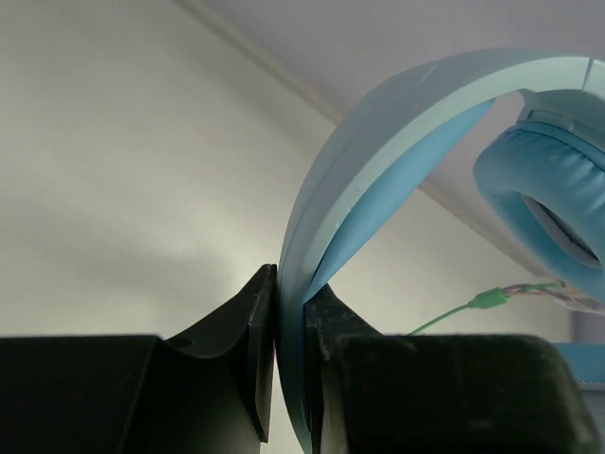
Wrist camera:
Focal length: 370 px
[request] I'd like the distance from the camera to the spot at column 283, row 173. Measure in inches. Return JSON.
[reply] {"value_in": 17.6}
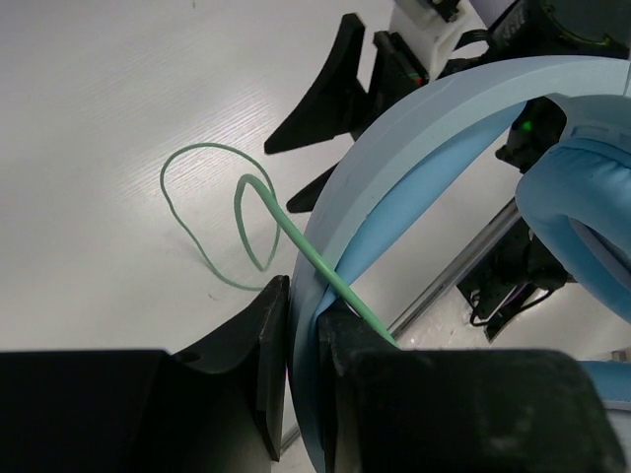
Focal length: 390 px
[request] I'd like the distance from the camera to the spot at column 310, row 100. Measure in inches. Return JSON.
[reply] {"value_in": 12.1}
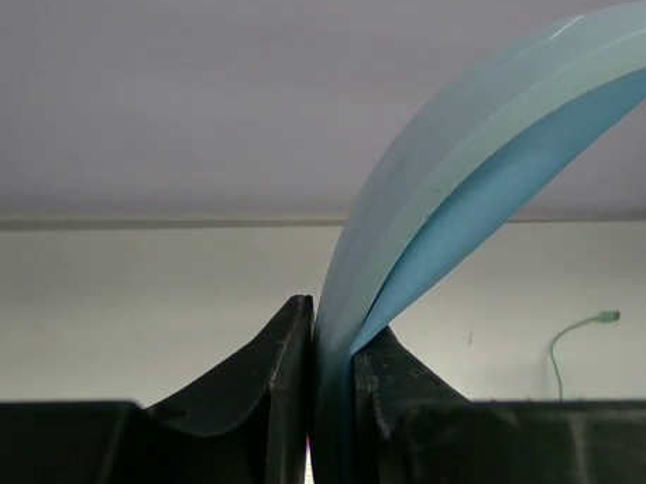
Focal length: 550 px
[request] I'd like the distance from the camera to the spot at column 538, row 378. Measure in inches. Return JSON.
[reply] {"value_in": 27.8}
